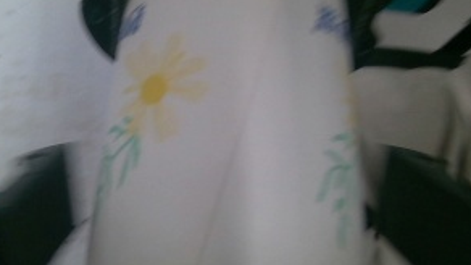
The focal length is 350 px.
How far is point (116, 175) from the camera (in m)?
0.067
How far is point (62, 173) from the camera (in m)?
0.086
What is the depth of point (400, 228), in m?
0.083
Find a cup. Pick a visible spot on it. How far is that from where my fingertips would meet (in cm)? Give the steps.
Where the fingertips would meet: pixel (221, 180), depth ≈ 11.4 cm
Cup: pixel (221, 165), depth ≈ 5.4 cm
Forward = object depth − fingertip depth = 5.4 − 11.4 = -6.0 cm
Right of the fingertips ≈ -0.5 cm
Down from the fingertips ≈ -0.6 cm
Total distance = √(forward² + right² + down²) = √((-6.0)² + (-0.5)² + (-0.6)²) = 6.1 cm
